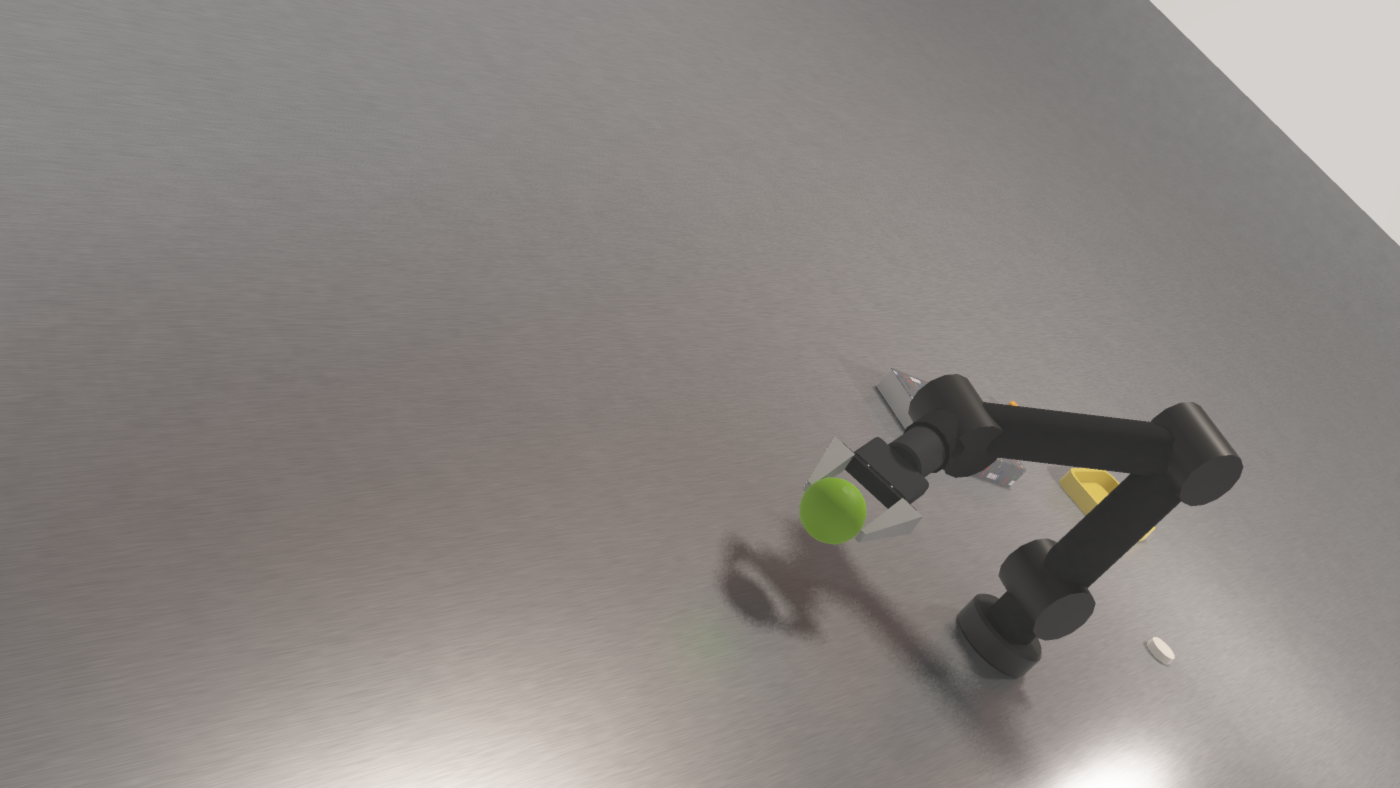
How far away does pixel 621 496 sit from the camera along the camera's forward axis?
238.5cm

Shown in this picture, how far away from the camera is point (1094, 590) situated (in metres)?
3.115

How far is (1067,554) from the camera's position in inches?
104.84

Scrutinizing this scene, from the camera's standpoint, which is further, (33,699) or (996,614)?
(996,614)

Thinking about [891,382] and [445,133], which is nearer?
[445,133]

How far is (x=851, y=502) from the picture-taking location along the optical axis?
240.9 centimetres

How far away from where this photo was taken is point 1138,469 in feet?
8.569

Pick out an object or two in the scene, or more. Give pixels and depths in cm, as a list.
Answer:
- cap [1160, 650]: 307.7 cm

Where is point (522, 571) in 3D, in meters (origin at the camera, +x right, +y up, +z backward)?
(-0.161, -0.161, -2.136)

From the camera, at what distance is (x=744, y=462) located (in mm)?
2657

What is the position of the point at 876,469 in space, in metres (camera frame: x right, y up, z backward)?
(0.187, -0.080, -2.503)

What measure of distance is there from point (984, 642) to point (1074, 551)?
0.147 meters

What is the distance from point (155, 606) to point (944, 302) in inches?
81.56

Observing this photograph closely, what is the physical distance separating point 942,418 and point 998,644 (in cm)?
28.3

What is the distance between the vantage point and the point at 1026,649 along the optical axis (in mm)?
2704

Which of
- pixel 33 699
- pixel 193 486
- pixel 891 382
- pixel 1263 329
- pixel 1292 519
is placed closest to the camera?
pixel 33 699

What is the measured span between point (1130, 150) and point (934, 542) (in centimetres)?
287.9

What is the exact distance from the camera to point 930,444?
2552mm
